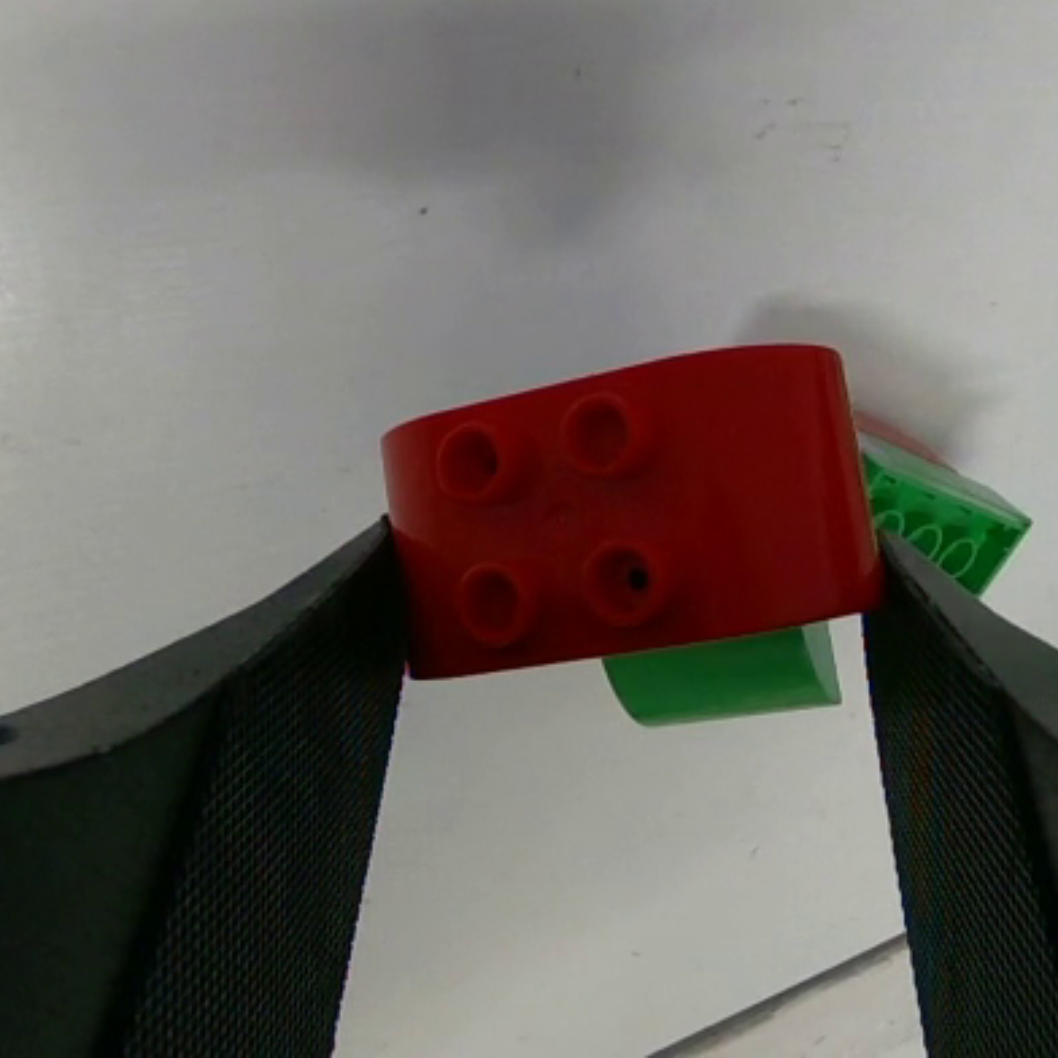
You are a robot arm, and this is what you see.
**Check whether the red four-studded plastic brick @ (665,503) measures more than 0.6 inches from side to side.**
Yes.

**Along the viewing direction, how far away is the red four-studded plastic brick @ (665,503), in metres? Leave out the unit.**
0.116

